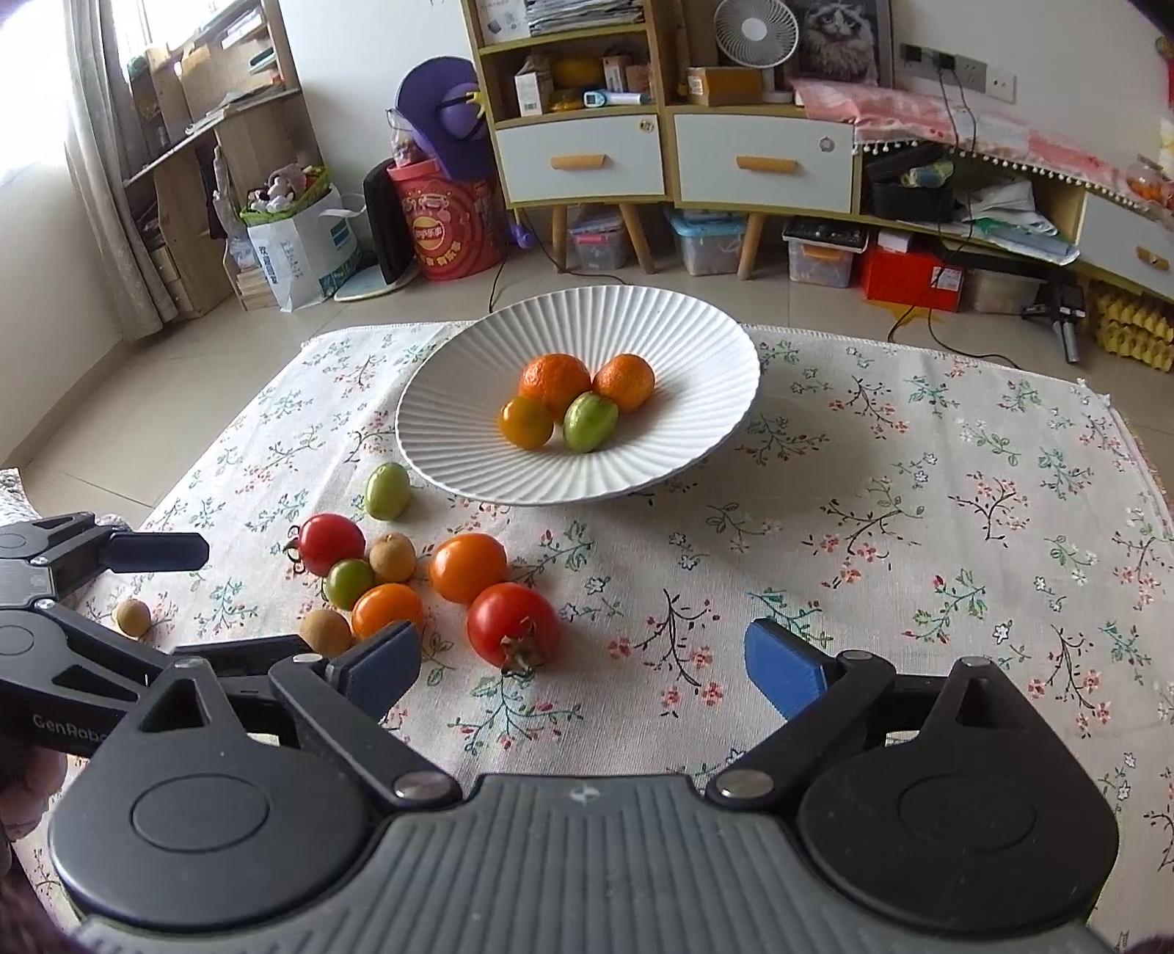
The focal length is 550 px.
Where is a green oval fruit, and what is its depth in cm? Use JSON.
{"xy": [348, 577], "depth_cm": 25.4}
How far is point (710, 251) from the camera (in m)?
1.108
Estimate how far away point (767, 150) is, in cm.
86.2
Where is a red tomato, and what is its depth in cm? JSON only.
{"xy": [515, 630], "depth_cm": 20.7}
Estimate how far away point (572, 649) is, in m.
0.231
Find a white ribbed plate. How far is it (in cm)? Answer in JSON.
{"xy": [703, 359], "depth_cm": 31.3}
